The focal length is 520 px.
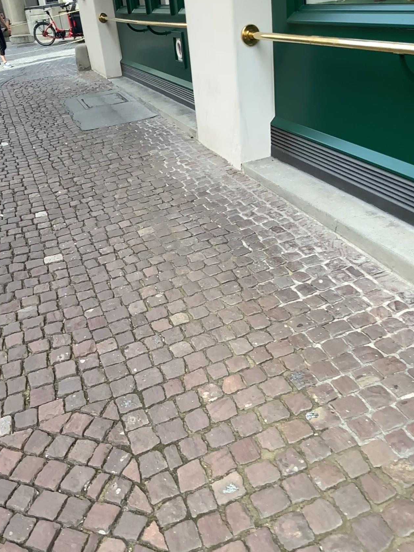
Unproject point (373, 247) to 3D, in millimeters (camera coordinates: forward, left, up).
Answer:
(2775, -885, 149)

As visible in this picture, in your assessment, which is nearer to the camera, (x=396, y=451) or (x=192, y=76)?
(x=396, y=451)

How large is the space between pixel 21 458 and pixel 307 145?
2.72 m

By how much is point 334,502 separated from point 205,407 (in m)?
0.61

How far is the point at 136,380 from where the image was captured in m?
2.24

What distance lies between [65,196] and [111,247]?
43.7 inches

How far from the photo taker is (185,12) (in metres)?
4.29

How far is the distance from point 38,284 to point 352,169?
202cm

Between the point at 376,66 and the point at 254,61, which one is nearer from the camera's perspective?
the point at 376,66

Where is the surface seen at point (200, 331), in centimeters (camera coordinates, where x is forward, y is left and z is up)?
(246, 3, -26)

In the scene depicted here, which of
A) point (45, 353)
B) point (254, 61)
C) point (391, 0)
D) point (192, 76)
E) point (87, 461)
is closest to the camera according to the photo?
point (87, 461)

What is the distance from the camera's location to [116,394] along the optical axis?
2169mm

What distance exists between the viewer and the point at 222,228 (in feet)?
11.0

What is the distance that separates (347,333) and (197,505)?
3.33ft

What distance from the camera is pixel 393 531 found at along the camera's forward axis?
1528mm

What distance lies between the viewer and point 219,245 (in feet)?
10.4

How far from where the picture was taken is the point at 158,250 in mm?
3200

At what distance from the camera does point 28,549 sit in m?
1.62

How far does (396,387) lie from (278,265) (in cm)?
106

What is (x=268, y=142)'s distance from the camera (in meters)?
4.16

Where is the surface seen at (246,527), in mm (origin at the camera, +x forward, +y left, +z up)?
(1599, -120, -760)

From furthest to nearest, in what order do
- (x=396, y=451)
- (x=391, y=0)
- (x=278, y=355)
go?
(x=391, y=0) > (x=278, y=355) > (x=396, y=451)

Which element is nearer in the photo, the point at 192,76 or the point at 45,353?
the point at 45,353
